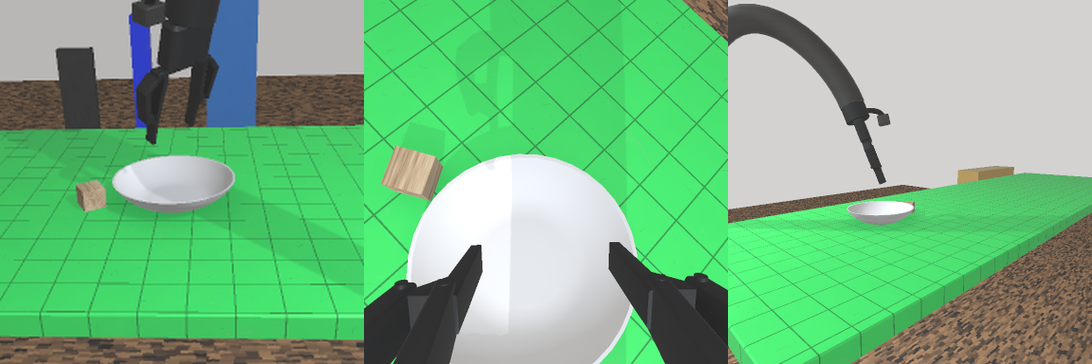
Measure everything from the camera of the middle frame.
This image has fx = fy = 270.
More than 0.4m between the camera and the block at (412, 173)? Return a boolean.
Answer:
false
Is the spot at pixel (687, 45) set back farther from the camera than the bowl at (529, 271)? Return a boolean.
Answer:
true
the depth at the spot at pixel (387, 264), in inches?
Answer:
Around 9in.
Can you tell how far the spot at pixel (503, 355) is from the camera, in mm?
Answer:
199mm.
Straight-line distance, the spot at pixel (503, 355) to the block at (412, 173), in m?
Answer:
roughly 0.16m
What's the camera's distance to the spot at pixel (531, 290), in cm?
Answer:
Roughly 23cm from the viewpoint.
